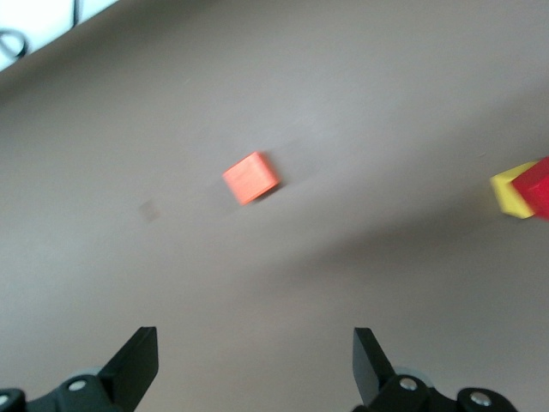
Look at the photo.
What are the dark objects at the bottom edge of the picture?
They are the black fingers of a gripper.
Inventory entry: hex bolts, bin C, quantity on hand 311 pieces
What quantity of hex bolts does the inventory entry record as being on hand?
The entry records 311 pieces on hand.
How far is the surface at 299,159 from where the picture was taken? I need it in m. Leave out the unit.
0.452
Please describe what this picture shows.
The picture shows an orange cube resting on a plain grey surface, with yellow and red blocks at the right edge and two black gripper fingers at the bottom.
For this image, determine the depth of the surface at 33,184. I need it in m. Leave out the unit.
0.526
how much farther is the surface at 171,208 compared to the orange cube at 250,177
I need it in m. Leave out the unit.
0.075
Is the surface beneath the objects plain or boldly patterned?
Mostly plain
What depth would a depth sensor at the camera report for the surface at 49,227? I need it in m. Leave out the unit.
0.533
